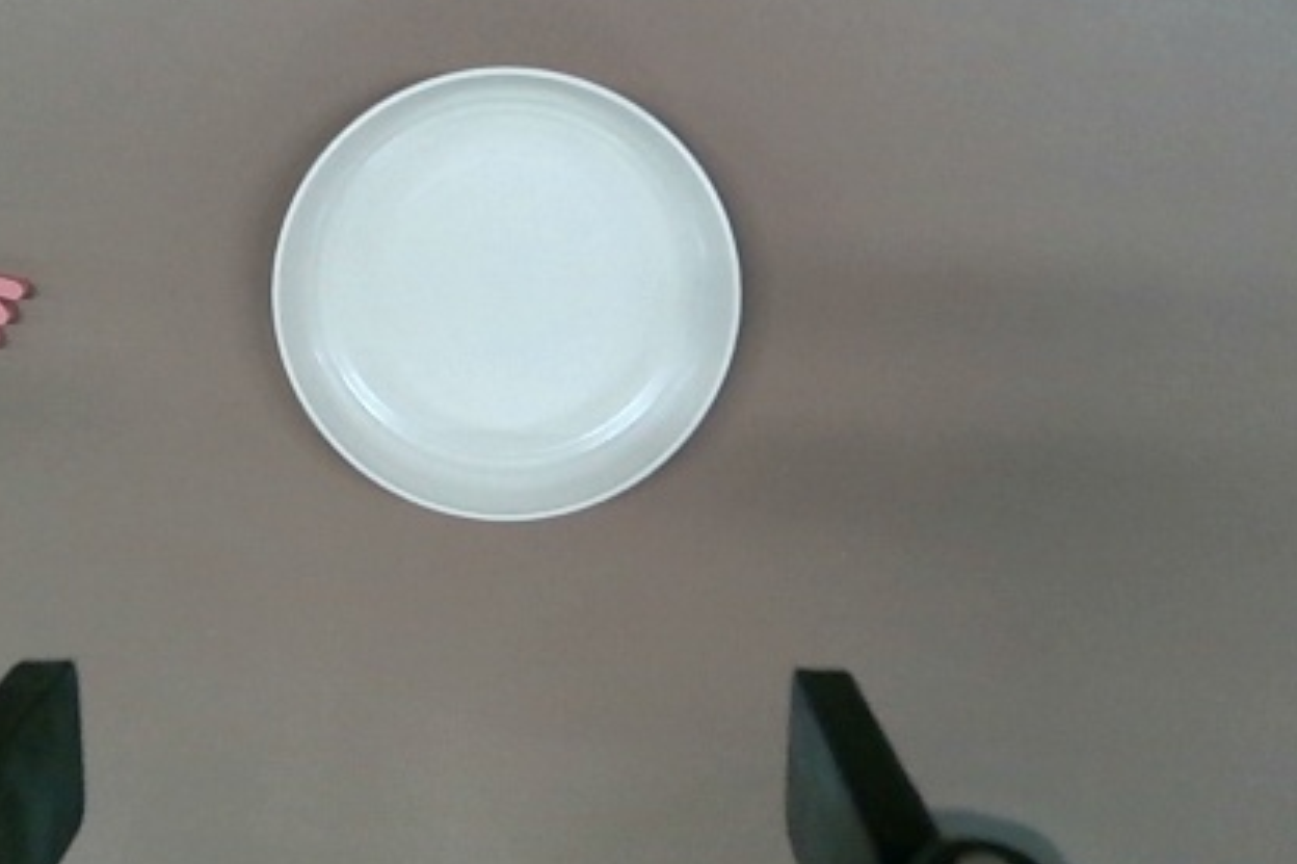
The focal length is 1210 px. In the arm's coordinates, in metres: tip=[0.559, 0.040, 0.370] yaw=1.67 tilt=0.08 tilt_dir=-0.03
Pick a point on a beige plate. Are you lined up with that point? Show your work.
Beige plate: pixel (509, 291)
Spot straight below the gripper: (500, 229)
Gap right in the picture ≈ 0.003 m
Gap up in the picture ≈ -0.028 m
Picture right, in the arm's axes = (cos(yaw), sin(yaw)) = (cos(1.67), sin(1.67)) = (-0.099, 0.995)
Picture up, in the arm's axes = (-sin(yaw), cos(yaw)) = (-0.995, -0.099)
Move = gap right * picture right + gap up * picture up = 0.003 * (-0.099, 0.995) + (-0.028) * (-0.995, -0.099) = (0.028, 0.006) m
Goal = tip + move = (0.559, 0.040) + (0.028, 0.006) = (0.587, 0.046) m
Distance to move = sqrt(0.028^2 + 0.006^2) = 0.029 m
Lined up (within 0.02 m)? 0.029 >= 0.02, so no
